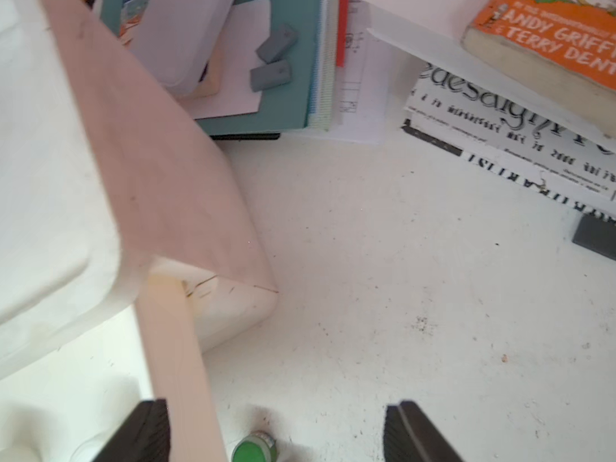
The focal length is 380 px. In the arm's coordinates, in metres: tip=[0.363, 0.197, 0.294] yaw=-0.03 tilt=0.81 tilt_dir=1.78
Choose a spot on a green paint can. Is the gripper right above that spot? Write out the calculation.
Green paint can: at (254, 456)
Where the gripper would land: (359, 363)
Error right in the image ≈ -0.091 m
Error up in the image ≈ -0.070 m
Image right, in the arm's axes = (cos(yaw), sin(yaw)) = (cos(-0.03), sin(-0.03)) = (1.000, -0.030)
Image up, in the arm's axes = (-sin(yaw), cos(yaw)) = (0.030, 1.000)
Move = error right × image right + error up × image up = -0.091 × (1.000, -0.030) + (-0.070) × (0.030, 1.000) = (-0.093, -0.067) m
Target = tip + move = (0.363, 0.197) + (-0.093, -0.067) = (0.270, 0.130) m
Distance to move = √((-0.093)² + (-0.067)²) = 0.115 m
Lined up (within 0.02 m)? 0.115 ≥ 0.02, so no
